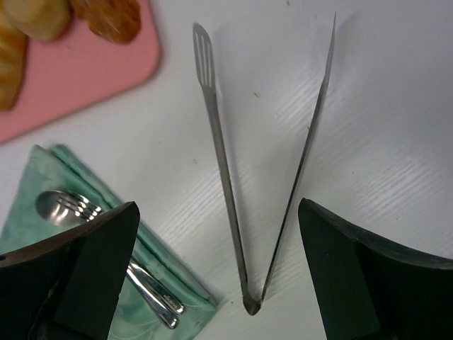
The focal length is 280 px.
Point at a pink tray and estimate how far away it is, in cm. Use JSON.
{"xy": [74, 71], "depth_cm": 32.1}
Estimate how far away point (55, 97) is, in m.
0.331
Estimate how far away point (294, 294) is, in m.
0.275
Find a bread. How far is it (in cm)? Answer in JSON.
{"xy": [41, 19], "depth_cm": 28.9}
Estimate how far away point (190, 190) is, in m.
0.297
